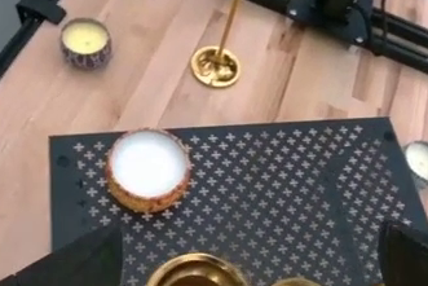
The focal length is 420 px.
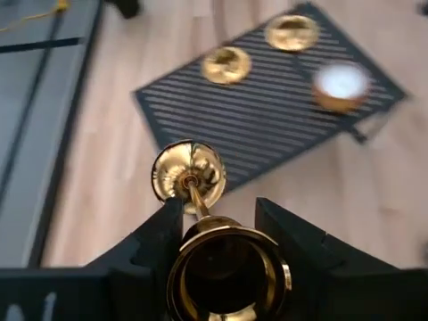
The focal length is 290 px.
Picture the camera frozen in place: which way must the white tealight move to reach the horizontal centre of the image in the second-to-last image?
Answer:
Right.
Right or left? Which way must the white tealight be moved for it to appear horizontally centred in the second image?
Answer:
Left.
